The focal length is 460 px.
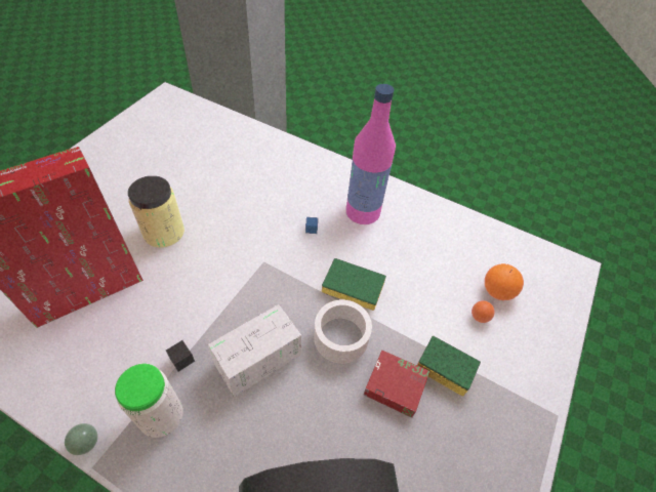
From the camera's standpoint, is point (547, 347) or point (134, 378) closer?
point (134, 378)

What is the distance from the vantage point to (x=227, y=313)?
2.690 feet

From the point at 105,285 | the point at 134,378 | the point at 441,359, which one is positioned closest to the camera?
the point at 134,378

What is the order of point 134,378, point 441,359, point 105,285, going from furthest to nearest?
point 105,285 > point 441,359 > point 134,378

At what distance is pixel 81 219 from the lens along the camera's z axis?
0.68 m

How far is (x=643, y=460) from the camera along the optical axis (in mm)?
1545

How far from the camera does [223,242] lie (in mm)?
919

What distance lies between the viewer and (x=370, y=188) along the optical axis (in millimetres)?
882

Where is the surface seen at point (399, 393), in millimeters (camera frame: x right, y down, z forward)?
(112, 231, 720)

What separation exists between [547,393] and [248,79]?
132.9 cm

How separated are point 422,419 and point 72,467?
1256 millimetres

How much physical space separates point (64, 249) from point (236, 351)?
30.6 centimetres

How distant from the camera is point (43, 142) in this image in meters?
2.32

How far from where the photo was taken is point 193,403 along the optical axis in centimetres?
72.0

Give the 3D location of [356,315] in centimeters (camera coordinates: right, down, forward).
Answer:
(4.9, 12.1, 79.9)

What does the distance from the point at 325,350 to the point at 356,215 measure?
0.31 m

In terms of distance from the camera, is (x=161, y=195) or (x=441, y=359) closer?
(x=441, y=359)

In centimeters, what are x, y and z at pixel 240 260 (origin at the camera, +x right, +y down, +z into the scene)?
(-17.1, 2.9, 89.3)

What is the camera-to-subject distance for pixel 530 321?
2.784 feet

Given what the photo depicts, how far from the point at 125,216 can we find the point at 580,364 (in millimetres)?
1678

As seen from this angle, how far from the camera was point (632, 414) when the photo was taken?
1.64 m

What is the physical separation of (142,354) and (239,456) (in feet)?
0.78

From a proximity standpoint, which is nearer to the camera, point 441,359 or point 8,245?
point 8,245
